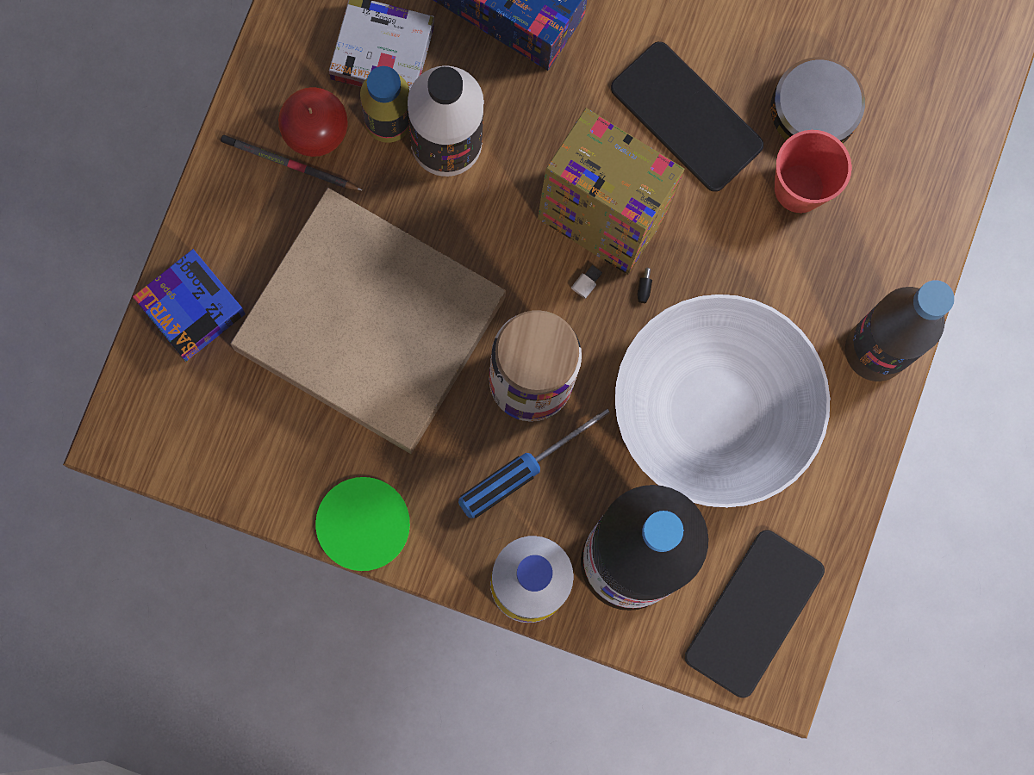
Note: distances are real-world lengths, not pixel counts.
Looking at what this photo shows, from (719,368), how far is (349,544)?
379 mm

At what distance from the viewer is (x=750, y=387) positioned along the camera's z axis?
1.825m

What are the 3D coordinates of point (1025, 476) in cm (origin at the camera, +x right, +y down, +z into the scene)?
(71.2, 12.5, 275.7)

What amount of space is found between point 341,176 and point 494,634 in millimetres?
1012

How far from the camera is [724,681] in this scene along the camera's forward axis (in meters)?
1.776

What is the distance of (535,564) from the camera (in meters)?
1.651

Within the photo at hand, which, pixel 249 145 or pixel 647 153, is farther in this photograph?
pixel 249 145

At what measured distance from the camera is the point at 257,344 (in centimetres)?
178.5

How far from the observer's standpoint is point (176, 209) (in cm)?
184.1

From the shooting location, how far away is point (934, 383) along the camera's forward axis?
9.103ft

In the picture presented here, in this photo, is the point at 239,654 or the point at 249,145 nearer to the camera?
the point at 249,145

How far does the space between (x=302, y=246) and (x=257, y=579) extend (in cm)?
99.4

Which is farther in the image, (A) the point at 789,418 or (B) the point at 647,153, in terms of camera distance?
(A) the point at 789,418

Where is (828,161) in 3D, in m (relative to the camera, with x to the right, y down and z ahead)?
(0.289, -0.210, 1.829)

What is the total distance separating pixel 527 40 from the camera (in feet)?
5.993

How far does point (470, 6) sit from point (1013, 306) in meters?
1.242

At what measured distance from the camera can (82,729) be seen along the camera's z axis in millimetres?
2661
